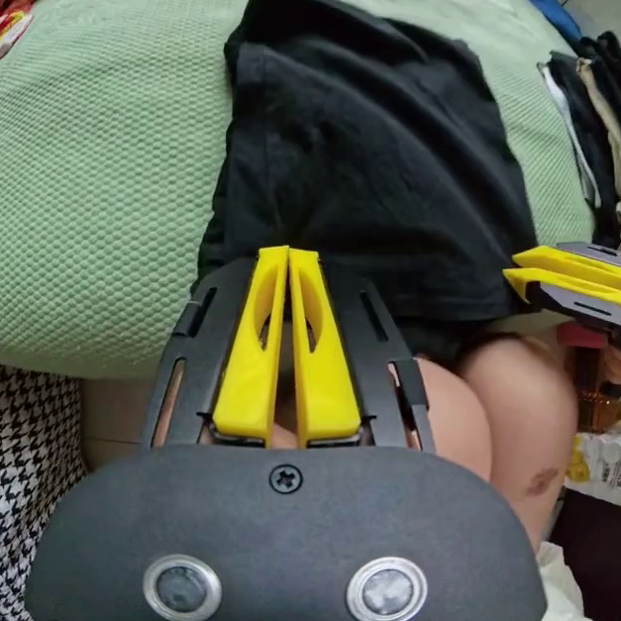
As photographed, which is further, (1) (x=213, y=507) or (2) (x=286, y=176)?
(2) (x=286, y=176)

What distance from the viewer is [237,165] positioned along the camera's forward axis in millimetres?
176

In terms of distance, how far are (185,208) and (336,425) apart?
17.3cm

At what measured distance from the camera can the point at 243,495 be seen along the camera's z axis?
1.93 inches

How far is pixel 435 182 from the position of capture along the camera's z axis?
197 mm

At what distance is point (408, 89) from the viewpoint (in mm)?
194

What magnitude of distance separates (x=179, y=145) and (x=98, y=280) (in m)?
0.118

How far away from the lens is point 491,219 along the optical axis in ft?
0.730

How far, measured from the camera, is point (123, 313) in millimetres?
170

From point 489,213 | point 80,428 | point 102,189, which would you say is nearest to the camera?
point 102,189

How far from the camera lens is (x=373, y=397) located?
0.245ft

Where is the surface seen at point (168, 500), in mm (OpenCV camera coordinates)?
(-28, 40, 46)

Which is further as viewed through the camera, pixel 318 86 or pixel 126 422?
pixel 126 422

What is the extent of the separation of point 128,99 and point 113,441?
28.81 inches

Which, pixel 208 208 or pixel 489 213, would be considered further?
pixel 489 213

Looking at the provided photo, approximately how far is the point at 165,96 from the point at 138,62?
0.056 meters

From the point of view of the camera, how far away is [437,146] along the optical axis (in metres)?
0.206

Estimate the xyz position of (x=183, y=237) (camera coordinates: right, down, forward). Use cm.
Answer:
(-8.8, -5.0, 17.6)

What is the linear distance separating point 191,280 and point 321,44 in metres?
0.237

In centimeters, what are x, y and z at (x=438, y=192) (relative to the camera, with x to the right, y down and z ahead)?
(10.5, -9.1, 19.8)

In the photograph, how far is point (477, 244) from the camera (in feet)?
0.688

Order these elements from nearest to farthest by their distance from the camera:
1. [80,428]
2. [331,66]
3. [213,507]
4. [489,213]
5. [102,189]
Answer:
[213,507] < [102,189] < [331,66] < [489,213] < [80,428]

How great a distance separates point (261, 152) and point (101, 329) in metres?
0.179
